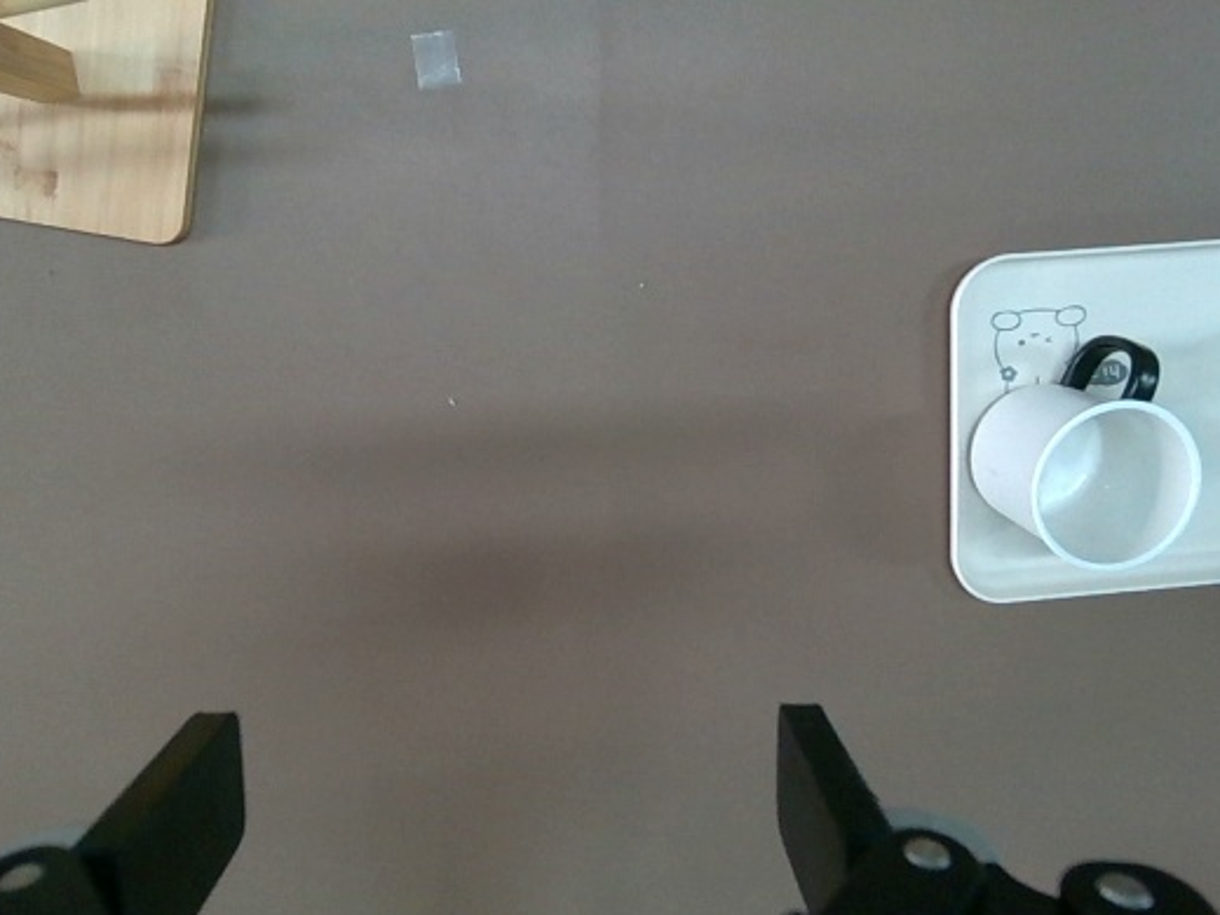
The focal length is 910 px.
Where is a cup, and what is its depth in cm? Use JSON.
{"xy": [1094, 475], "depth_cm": 55.9}
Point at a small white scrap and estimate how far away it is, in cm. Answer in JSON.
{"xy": [437, 69], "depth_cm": 50.8}
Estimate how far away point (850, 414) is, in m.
0.56
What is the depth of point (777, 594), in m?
0.57
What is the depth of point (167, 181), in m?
0.50
